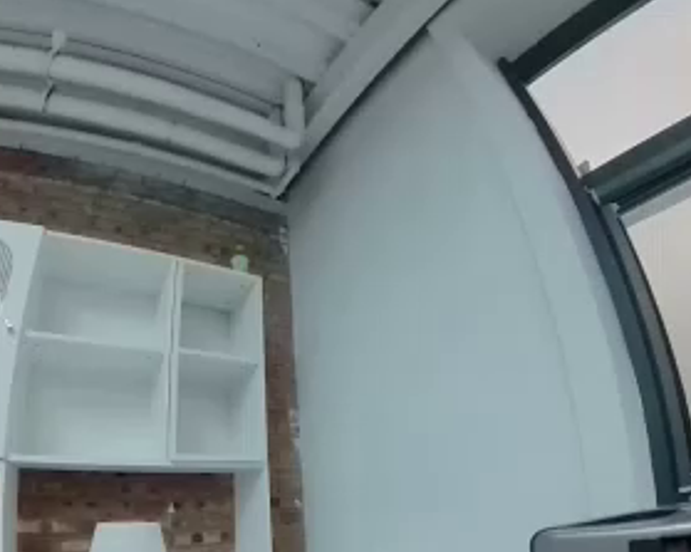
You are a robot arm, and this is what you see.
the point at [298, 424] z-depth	55.7 inches
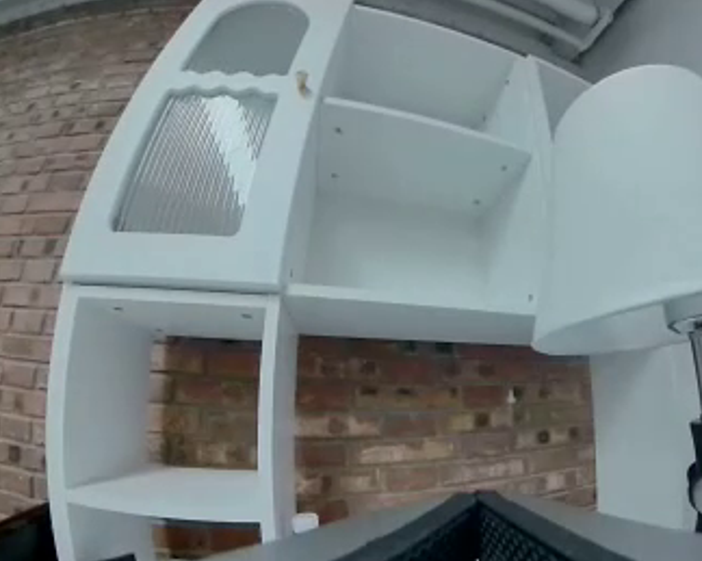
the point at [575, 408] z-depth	25.9 inches
